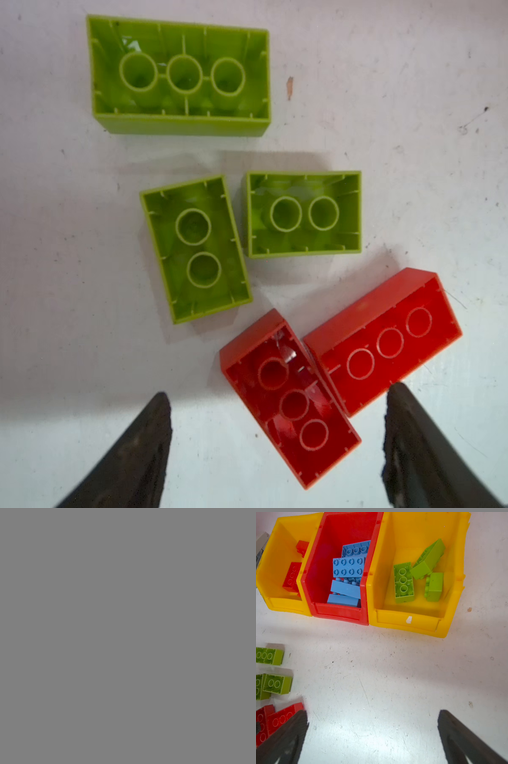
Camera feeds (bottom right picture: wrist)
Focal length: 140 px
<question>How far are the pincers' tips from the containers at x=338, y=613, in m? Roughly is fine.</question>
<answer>0.19</answer>
